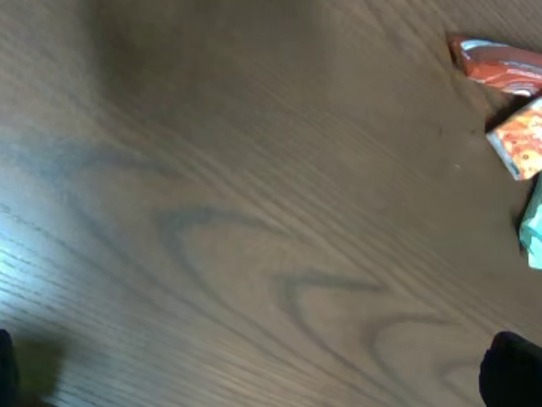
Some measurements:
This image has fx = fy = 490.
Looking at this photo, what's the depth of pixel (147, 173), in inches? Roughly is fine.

13 inches

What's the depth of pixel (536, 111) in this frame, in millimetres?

432 millimetres

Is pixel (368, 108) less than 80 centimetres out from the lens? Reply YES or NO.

YES

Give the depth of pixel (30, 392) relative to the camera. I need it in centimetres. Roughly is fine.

33 centimetres

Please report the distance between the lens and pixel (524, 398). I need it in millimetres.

85 millimetres

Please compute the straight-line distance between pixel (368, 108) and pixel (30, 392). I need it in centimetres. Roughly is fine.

33 centimetres

